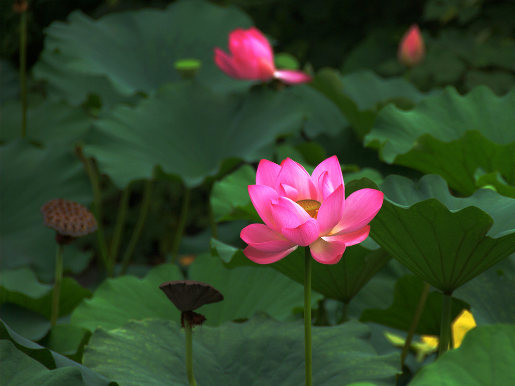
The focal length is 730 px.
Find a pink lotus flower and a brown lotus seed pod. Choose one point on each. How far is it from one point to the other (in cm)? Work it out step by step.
Pink lotus flower: pixel (307, 212), depth ~ 92.9 cm
Brown lotus seed pod: pixel (190, 294), depth ~ 96.3 cm
Gap in the image plane ~ 18.6 cm
Depth gap = 96.3 - 92.9 = 3.4 cm
Total distance = sqrt(gap in the image plane**2 + depth gap**2) = sqrt(18.6**2 + 3.4**2) = 18.9 cm
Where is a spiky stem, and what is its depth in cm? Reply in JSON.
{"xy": [57, 285], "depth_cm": 123.6}
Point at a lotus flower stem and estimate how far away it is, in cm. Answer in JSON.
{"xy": [22, 70], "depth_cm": 174.5}
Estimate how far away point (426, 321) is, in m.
1.325
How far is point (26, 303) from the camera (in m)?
1.329
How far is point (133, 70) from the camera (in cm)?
202.8
